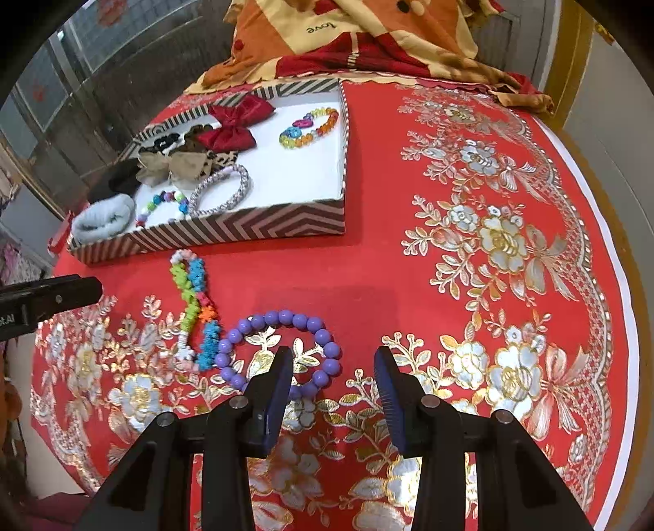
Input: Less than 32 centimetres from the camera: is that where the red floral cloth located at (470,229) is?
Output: Yes
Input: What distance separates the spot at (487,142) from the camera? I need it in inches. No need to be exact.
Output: 8 inches
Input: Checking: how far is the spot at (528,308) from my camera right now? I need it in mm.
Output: 139 millimetres
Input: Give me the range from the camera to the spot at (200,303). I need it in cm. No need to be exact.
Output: 16 centimetres
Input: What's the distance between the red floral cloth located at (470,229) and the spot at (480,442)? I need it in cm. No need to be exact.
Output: 16 centimetres
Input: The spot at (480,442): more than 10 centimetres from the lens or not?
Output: No
